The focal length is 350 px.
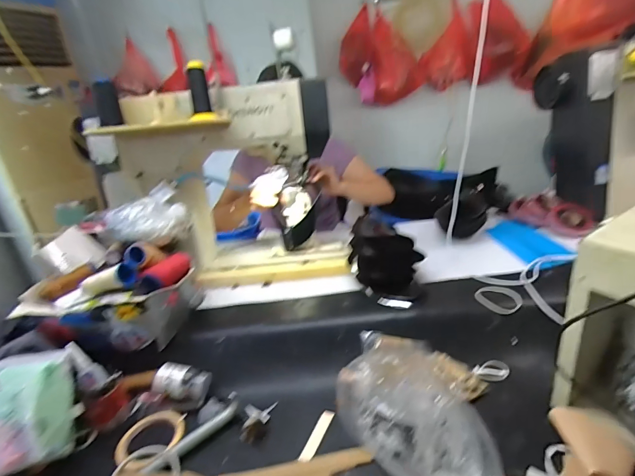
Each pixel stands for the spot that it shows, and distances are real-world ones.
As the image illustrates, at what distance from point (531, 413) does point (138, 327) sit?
25.98 inches

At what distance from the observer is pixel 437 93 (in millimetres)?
2124

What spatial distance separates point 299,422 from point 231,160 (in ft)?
2.688

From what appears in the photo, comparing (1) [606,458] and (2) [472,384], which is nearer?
(1) [606,458]

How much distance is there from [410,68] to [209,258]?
1752 mm

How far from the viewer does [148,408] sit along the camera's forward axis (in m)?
0.617

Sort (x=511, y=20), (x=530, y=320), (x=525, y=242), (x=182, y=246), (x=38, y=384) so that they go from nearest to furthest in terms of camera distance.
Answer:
(x=38, y=384), (x=530, y=320), (x=182, y=246), (x=525, y=242), (x=511, y=20)

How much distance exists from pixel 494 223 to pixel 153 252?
901 millimetres

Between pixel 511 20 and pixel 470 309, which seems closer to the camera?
pixel 470 309

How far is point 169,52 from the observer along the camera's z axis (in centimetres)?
205.2

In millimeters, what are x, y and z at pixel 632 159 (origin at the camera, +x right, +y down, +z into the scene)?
(790, -198, 887)

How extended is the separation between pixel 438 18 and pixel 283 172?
1.832 metres

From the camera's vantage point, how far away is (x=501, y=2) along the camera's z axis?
196.6 centimetres

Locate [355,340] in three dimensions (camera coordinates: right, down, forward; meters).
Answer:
(0.071, 0.192, 0.662)

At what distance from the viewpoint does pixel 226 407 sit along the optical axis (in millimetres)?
589

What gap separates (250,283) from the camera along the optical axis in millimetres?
867

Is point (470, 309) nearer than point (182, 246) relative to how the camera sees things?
Yes

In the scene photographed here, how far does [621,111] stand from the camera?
0.858 metres

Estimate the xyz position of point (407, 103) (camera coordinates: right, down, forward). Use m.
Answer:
(0.541, -0.809, 2.130)

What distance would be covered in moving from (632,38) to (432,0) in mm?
1507

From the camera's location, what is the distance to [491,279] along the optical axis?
0.746 meters

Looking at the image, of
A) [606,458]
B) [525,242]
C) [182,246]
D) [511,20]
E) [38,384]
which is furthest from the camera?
[511,20]

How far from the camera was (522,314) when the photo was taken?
65.6cm
